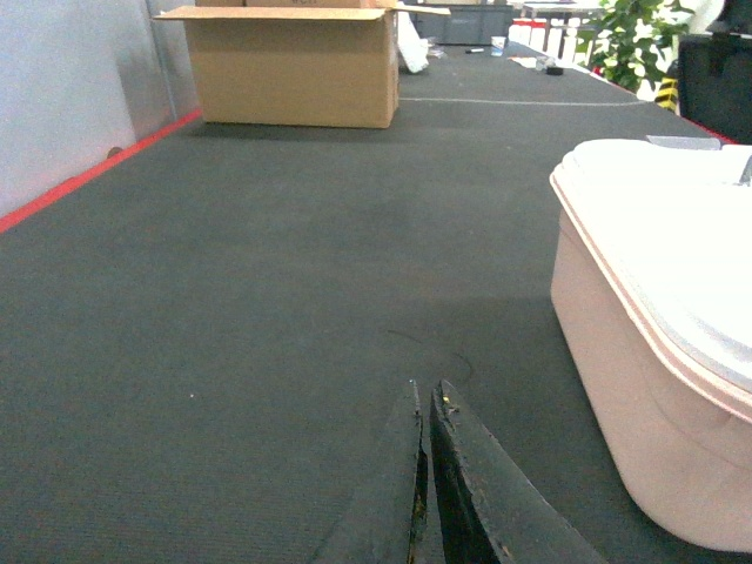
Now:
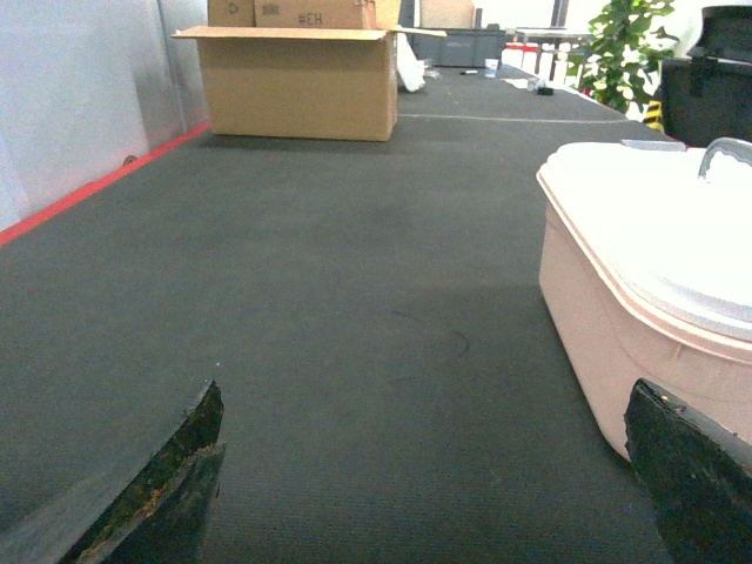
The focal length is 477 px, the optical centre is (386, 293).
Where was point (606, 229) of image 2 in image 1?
[636, 256]
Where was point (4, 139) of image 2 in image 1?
out of view
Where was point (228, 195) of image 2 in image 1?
[216, 191]
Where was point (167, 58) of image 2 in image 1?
[153, 40]
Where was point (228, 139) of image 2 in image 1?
[220, 127]
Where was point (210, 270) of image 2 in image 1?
[191, 280]
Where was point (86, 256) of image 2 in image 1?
[58, 264]
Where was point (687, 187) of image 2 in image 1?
[726, 197]
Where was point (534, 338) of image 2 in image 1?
[544, 362]
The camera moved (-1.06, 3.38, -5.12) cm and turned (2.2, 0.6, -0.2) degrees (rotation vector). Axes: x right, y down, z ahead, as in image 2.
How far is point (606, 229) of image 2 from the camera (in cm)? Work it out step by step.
In image 1: (636, 256)
Lens distortion: small
With the camera's turn undone = (636, 256) rotated by (-2.2, -0.6, 0.2) degrees = (629, 275)
Parallax in y = 275 - 229 = 46 px
Pixels from centre = 275 - 293 = -18 px
Depth = (focal length × move down - pixels from centre × move ahead) / parallax = (477 × 3.38 - (-18) × (-5.12)) / 46 = (1612.26 - 92.16) / 46 = 1520.1 / 46 = 33.0 cm
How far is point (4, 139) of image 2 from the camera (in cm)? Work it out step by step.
In image 1: out of view, so can't triangulate
Depth ≈ 72.3 cm
